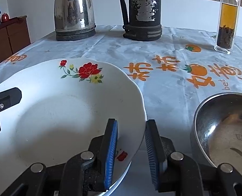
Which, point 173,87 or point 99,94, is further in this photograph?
point 173,87

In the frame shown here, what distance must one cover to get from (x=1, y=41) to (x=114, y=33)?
1923mm

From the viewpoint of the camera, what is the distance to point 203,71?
0.33 meters

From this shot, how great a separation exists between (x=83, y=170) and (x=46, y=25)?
2.41 m

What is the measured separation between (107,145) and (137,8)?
47.6 centimetres

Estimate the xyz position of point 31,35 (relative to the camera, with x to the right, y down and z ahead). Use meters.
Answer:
(-1.379, -0.923, 2.138)

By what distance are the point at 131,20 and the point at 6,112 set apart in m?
0.47

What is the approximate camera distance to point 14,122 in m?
0.16

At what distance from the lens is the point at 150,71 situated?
0.34 meters

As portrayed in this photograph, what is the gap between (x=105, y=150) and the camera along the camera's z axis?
0.285 feet

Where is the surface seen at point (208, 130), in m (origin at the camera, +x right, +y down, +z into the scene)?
(0.098, 0.039, 0.166)

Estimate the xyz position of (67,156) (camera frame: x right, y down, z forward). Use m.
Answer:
(-0.050, 0.056, 0.143)

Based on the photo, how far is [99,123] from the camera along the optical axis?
0.17m

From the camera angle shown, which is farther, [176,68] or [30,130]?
[176,68]

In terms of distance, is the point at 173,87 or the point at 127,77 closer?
the point at 127,77

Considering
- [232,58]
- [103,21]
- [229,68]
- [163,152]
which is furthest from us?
[103,21]

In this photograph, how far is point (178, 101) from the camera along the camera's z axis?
257 mm

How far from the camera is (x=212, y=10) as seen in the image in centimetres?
140.3

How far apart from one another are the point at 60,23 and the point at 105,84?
0.48 metres

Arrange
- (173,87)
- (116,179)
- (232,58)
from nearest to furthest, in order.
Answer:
1. (116,179)
2. (173,87)
3. (232,58)

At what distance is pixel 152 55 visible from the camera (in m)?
0.40

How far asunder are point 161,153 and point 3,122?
0.535 ft

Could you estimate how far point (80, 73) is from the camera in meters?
0.20
